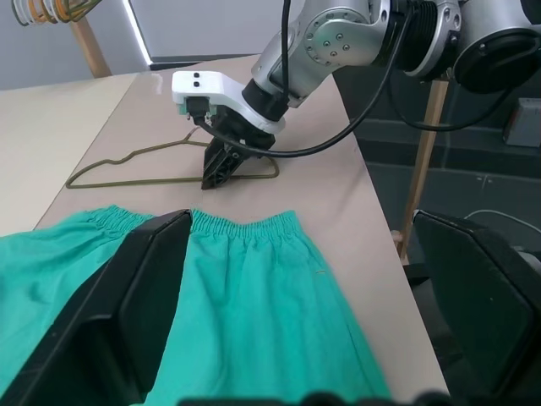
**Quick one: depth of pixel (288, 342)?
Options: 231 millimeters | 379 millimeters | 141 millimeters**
231 millimeters

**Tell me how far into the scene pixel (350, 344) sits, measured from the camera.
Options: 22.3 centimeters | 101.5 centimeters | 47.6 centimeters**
22.3 centimeters

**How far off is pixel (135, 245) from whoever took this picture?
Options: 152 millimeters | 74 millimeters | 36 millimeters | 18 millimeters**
74 millimeters

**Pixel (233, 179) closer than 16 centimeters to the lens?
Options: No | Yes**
No

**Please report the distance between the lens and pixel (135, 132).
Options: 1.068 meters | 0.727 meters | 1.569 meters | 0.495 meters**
0.495 meters

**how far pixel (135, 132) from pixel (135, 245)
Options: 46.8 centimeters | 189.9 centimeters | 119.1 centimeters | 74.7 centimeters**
46.8 centimeters

